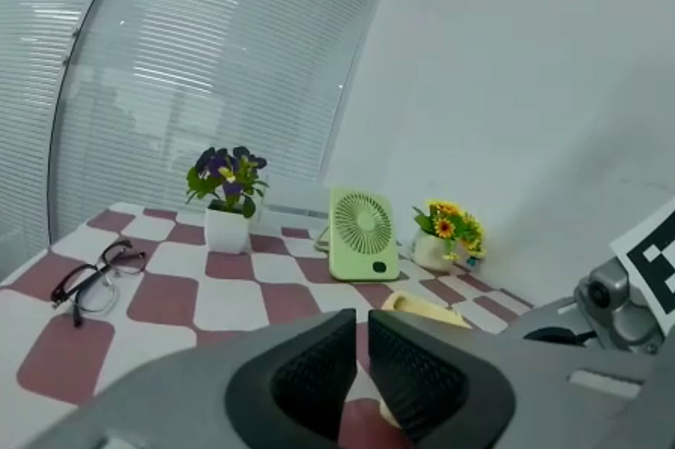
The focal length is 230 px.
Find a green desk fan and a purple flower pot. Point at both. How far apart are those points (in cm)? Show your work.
Green desk fan: pixel (364, 233), depth: about 37.7 cm
Purple flower pot: pixel (227, 200), depth: about 28.1 cm
Gap across the image: about 19.4 cm
Depth gap = 37.7 - 28.1 = 9.6 cm
Total distance = sqrt(gap across the image^2 + depth gap^2) = sqrt(19.4^2 + 9.6^2) = 21.6 cm
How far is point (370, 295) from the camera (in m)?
0.32
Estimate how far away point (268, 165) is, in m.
0.80
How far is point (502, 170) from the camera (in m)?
0.54
